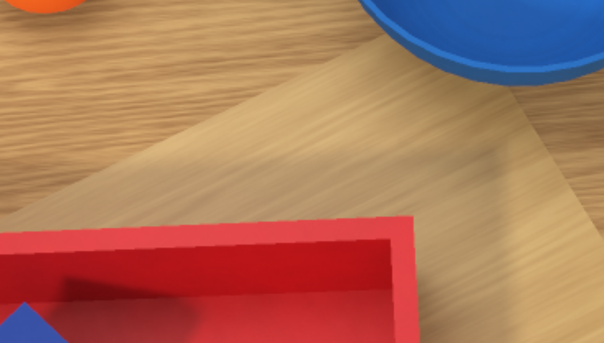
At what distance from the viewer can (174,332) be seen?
75.1 cm

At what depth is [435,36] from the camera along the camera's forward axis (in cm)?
78.8

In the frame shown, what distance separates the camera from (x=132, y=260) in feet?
2.314

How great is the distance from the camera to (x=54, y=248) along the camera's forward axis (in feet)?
2.277

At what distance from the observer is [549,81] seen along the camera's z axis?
0.726m

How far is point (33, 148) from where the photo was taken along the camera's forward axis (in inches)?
31.35

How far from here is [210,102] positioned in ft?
2.622

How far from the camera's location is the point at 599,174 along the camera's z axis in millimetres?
770
